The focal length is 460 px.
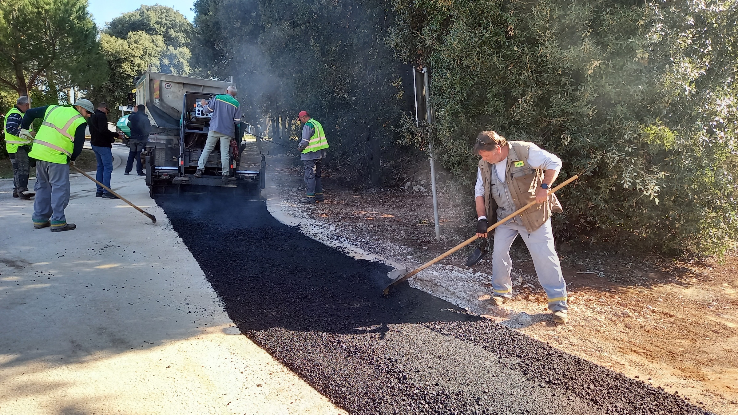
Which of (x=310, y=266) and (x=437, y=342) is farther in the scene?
(x=310, y=266)

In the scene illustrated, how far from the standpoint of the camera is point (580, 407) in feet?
8.20

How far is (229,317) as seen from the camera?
3.47 metres

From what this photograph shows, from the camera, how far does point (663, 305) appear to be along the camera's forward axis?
13.4 feet

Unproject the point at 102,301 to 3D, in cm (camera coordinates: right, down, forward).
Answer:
(-214, 75, 368)

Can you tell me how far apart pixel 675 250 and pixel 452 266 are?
2498 mm

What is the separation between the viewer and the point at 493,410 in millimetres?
2449

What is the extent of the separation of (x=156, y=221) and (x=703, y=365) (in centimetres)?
627

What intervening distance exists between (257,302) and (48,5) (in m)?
16.8

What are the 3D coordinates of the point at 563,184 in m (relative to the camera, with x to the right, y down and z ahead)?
(1.53, -0.18, 3.59)

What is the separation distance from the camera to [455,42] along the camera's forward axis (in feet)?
15.6

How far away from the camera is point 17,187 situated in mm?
7699

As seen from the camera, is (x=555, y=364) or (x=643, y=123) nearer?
(x=555, y=364)

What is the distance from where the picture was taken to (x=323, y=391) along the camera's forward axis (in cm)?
256

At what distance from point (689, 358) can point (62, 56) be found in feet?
63.9

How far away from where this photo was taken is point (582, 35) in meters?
4.20

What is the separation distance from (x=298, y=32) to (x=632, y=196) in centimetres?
896

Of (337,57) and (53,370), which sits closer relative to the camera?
(53,370)

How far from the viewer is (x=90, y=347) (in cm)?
295

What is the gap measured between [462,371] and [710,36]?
4174mm

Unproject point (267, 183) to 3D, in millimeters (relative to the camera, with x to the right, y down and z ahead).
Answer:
(-2469, -577, 11102)

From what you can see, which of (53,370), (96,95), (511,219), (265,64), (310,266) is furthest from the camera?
(96,95)

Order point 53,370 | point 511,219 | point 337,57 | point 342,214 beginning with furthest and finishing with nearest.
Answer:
1. point 337,57
2. point 342,214
3. point 511,219
4. point 53,370
